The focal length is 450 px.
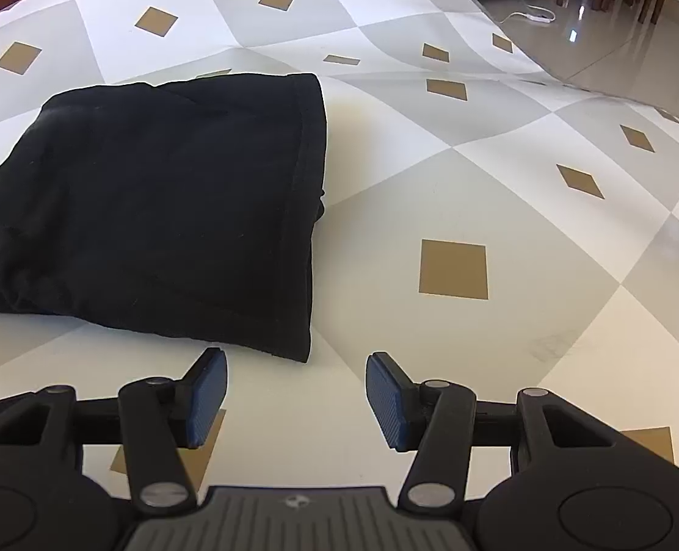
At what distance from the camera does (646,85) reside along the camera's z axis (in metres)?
1.354

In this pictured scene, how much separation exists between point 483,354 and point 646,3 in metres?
3.132

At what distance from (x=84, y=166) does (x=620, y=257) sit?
392 millimetres

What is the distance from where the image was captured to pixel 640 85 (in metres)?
1.330

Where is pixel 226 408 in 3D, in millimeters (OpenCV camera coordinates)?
(-53, 64, 208)

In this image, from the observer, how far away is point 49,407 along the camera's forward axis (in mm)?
75

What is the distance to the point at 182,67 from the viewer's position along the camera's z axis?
1.598ft

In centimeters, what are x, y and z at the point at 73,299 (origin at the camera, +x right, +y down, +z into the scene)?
(-13.5, 1.4, 20.4)

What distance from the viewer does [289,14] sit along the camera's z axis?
0.583 metres

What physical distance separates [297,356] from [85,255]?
134mm

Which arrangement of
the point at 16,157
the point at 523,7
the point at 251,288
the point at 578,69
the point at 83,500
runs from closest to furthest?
1. the point at 83,500
2. the point at 251,288
3. the point at 16,157
4. the point at 578,69
5. the point at 523,7

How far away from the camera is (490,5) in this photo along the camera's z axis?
1.516 meters

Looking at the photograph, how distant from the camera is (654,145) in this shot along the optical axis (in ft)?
1.484

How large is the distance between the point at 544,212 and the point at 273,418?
24.6 cm

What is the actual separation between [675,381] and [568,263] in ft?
0.373

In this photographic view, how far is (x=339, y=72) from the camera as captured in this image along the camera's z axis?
19.51 inches

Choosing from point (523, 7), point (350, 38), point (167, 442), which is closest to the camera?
point (167, 442)

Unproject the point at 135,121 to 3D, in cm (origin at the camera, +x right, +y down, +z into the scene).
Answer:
(-14.5, -11.0, 29.0)

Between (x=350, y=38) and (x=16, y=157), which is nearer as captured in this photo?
(x=16, y=157)

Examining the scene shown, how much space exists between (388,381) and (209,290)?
0.136m

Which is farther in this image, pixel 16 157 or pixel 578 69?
pixel 578 69

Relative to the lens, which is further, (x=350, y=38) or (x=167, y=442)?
(x=350, y=38)

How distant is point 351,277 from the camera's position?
0.877ft
